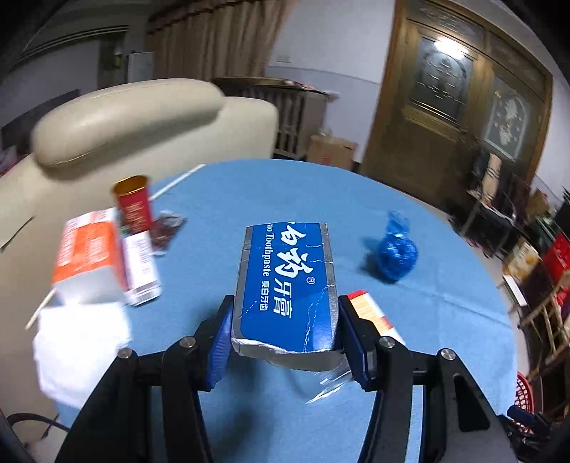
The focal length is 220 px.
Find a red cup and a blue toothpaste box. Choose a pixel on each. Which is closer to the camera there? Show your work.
Red cup: at (131, 203), depth: about 26.6 cm
Blue toothpaste box: at (285, 311), depth: about 10.2 cm
Depths: 10.2 < 26.6
Closer to the camera: blue toothpaste box
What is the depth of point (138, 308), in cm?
21.3
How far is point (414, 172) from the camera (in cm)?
211.0
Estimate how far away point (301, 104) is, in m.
1.621
